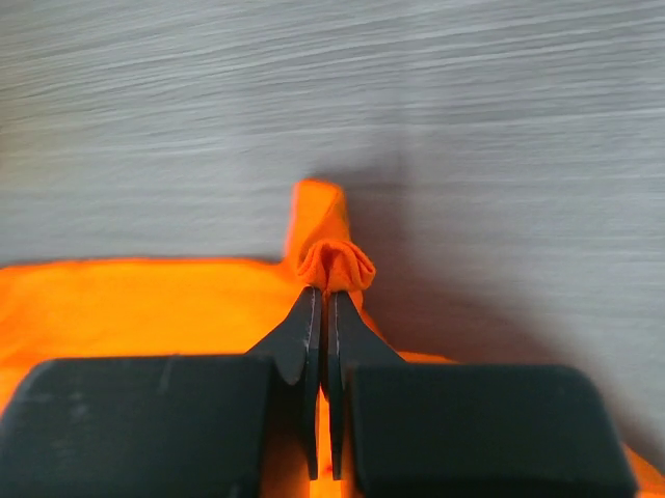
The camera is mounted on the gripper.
The actual distance between the surface at (480,351) and the surface at (631,34) is close to 17.9cm.
The surface at (363,31) sits deeper in the scene than the surface at (631,34), by 3.7cm.
From where the picture was taken, the surface at (46,156) is about 32.5cm away.
